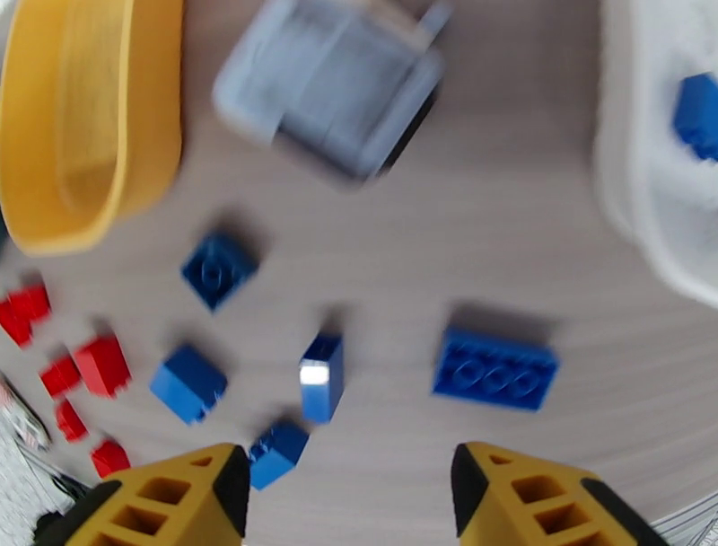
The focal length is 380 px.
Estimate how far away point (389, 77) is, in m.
0.115
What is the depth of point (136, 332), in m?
0.246
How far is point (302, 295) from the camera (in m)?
0.209
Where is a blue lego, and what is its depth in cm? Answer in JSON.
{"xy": [188, 383], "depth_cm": 21.1}
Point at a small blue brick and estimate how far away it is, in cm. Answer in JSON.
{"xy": [322, 361], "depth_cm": 18.3}
